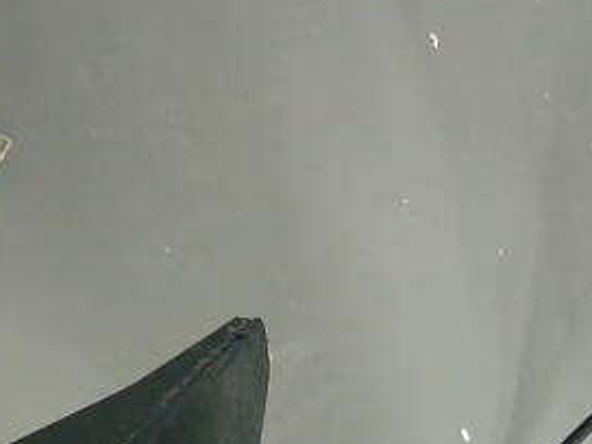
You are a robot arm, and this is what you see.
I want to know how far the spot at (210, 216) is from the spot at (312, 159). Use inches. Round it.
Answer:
2
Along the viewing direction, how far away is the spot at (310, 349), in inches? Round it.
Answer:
14
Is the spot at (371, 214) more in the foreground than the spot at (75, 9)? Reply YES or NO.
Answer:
NO
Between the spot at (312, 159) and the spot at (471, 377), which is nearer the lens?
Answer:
spot at (312, 159)
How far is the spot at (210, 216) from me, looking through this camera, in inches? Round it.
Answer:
12
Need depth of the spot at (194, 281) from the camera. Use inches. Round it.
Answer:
12
